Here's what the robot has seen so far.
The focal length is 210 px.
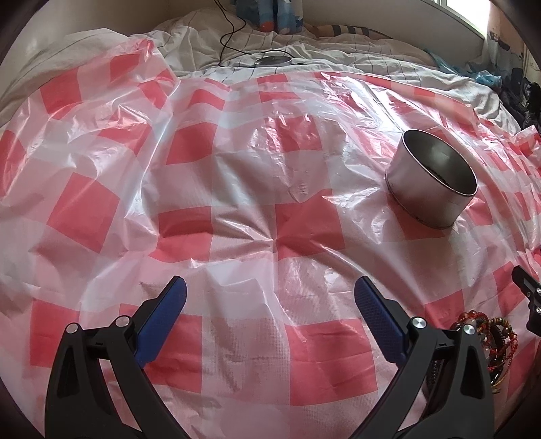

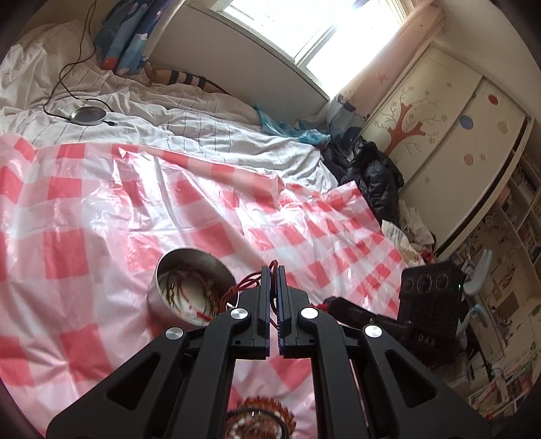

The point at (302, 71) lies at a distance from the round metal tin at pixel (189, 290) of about 130.3 cm.
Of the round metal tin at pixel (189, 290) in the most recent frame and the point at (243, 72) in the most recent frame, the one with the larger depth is the point at (243, 72) in the most recent frame.
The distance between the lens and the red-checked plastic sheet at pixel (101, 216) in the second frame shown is 20.3 cm.
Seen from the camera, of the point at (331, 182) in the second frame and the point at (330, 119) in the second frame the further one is the point at (330, 119) in the second frame.
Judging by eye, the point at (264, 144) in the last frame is 77.4 cm from the camera.
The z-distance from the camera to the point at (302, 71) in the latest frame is 102.1 cm.
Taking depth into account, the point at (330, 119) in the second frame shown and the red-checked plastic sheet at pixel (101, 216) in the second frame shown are 138.5 cm apart.
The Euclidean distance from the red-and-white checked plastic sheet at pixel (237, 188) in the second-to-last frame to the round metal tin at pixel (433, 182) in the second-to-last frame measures 17.1 cm.
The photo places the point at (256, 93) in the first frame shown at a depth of 28.3 cm.
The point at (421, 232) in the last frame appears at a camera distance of 106.8 cm.
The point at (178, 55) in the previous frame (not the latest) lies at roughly 40.7 cm from the camera.
